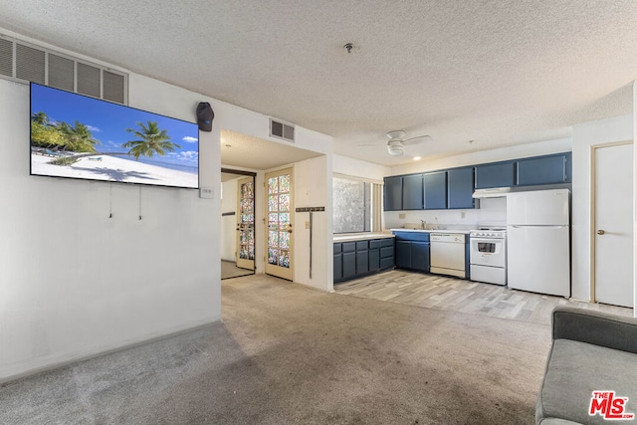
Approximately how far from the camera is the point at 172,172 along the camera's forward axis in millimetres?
2701

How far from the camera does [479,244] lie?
4.95m

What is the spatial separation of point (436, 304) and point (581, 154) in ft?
9.81

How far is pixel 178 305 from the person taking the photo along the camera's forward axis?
2.81 meters

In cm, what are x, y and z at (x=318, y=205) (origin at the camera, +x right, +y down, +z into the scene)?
(-1, -12, 461)

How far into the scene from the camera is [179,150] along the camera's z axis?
275 centimetres

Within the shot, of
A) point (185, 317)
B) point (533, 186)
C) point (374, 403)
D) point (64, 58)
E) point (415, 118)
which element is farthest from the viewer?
point (533, 186)

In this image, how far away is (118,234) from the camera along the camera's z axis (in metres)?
2.46

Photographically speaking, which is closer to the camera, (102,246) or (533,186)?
(102,246)

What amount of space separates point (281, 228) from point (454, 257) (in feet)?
11.2

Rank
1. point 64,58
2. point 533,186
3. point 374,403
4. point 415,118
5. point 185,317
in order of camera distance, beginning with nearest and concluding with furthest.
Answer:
1. point 374,403
2. point 64,58
3. point 185,317
4. point 415,118
5. point 533,186

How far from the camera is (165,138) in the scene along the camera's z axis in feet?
8.70

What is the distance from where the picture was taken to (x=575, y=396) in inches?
40.4

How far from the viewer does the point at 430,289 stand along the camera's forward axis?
4.52 metres

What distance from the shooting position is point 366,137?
4543 millimetres

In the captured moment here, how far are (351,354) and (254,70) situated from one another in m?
2.69

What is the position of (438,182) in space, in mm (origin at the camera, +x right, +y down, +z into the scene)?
(2576, -641, 5840)

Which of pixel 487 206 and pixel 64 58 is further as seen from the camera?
pixel 487 206

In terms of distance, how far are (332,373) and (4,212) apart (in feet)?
8.86

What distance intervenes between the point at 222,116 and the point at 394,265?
4797 mm

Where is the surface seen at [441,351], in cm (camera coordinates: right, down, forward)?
(108, 123, 240)

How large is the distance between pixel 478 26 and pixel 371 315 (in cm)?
294

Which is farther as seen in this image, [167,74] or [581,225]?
[581,225]
